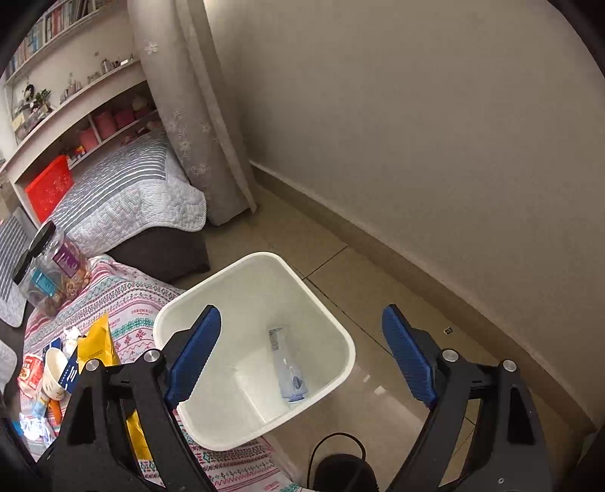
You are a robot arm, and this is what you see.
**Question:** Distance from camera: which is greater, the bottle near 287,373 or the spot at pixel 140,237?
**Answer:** the spot at pixel 140,237

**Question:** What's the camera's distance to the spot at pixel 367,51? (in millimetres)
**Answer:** ~289 mm

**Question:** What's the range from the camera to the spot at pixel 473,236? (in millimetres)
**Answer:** ~342 mm

